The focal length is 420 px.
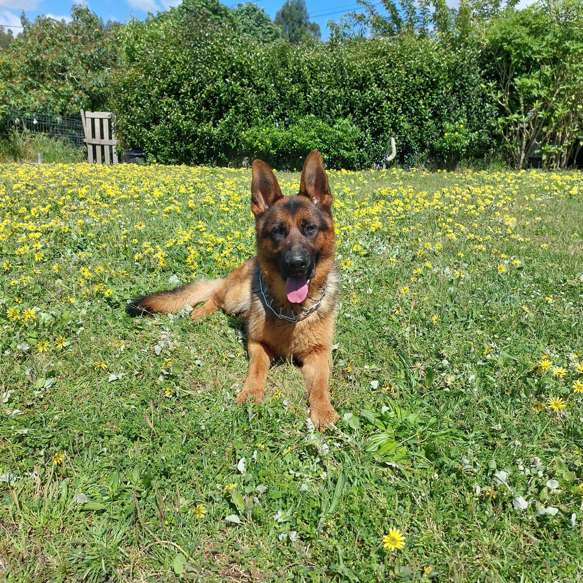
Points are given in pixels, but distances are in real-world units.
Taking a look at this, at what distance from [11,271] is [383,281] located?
13.9 ft

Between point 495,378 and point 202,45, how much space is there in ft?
47.1

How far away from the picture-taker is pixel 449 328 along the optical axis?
374 cm

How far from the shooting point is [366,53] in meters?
13.4

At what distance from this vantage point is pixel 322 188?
3.92 m

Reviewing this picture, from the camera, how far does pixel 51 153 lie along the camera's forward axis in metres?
15.4

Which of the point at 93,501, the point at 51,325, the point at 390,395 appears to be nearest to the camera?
the point at 93,501

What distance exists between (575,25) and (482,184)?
6.89 metres

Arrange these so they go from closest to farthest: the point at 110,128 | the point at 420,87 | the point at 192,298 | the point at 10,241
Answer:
the point at 192,298
the point at 10,241
the point at 420,87
the point at 110,128

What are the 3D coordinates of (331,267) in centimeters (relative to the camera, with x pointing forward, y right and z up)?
(396, 38, 23)

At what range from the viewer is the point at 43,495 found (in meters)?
2.26

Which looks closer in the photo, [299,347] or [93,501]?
[93,501]

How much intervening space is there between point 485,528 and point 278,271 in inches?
95.5

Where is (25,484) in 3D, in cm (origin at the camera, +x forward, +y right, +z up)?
(232, -148, -107)

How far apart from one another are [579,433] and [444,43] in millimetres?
14851

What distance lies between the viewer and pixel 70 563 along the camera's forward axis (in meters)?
1.94

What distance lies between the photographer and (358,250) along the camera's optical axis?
540 cm

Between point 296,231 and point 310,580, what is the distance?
2539 millimetres

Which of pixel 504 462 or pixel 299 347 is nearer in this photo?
pixel 504 462

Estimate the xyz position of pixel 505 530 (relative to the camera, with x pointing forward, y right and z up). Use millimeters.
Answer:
(2039, 1045, -1167)

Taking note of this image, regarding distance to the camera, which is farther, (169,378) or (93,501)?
(169,378)

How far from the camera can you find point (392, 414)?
2787mm

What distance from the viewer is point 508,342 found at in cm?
346
